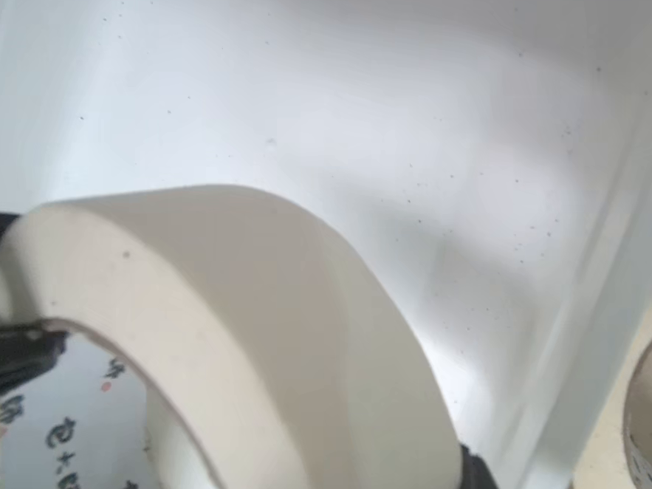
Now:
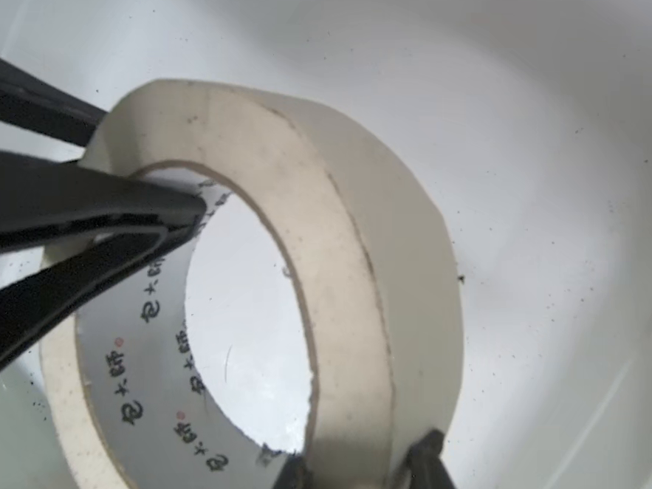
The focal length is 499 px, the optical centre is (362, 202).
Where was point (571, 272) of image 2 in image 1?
[535, 206]
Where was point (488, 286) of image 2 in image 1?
[452, 237]
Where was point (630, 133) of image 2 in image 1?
[578, 43]
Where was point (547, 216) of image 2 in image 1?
[502, 151]
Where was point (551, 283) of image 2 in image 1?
[516, 222]
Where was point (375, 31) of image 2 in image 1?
[309, 1]
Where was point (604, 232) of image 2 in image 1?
[564, 156]
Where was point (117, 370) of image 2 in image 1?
moved
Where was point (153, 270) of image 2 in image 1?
moved
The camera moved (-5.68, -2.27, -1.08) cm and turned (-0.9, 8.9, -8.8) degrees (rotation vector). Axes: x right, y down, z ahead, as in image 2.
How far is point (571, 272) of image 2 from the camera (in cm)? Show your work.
Same point in image 1: (535, 206)
Lens distortion: small
Corrected for the turn = (535, 206) rotated by (0.9, -8.9, 8.8) degrees = (450, 218)
Disparity in x = 450 - 571 = -121 px
Pixels from centre = 450 - 362 = 88 px
Depth = (focal length × move right - pixels from centre × move ahead) / disparity = (499 × (-5.68) - 88 × (-1.08)) / (-121) = (-2834.32 - (-95.04)) / (-121) = -2739.28 / (-121) = 22.6 cm
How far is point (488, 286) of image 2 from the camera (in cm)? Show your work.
Same point in image 1: (452, 237)
Lens distortion: small
Corrected for the turn = (452, 237) rotated by (0.9, -8.9, 8.8) degrees = (368, 236)
Disparity in x = 368 - 488 = -120 px
Pixels from centre = 368 - 362 = 6 px
Depth = (focal length × move right - pixels from centre × move ahead) / disparity = (499 × (-5.68) - 6 × (-1.08)) / (-120) = (-2834.32 - (-6.48)) / (-120) = -2827.84 / (-120) = 23.6 cm
